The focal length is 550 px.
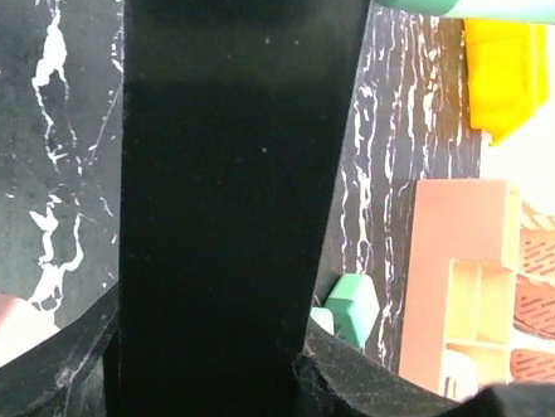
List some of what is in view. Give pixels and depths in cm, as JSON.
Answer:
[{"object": "black socket strip", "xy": [238, 166], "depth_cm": 8.3}]

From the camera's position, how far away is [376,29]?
504 millimetres

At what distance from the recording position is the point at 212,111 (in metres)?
0.078

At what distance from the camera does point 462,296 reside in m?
0.570

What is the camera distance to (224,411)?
10.1 centimetres

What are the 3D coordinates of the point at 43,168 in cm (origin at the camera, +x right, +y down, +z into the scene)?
(-9.8, -1.7, 21.8)

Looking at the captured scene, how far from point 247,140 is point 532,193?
84.8 cm

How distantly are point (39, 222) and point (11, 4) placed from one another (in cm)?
8.8

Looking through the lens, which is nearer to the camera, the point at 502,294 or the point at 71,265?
the point at 71,265

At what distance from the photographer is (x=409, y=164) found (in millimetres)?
580

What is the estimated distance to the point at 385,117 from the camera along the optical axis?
0.525m

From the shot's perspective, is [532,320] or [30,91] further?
[532,320]

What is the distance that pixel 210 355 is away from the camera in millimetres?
95

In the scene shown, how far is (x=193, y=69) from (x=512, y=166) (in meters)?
0.861

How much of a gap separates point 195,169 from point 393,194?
480 millimetres

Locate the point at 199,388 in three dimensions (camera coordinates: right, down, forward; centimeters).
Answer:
(-1.4, 3.3, 9.8)

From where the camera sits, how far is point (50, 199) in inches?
8.72

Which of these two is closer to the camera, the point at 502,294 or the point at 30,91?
the point at 30,91
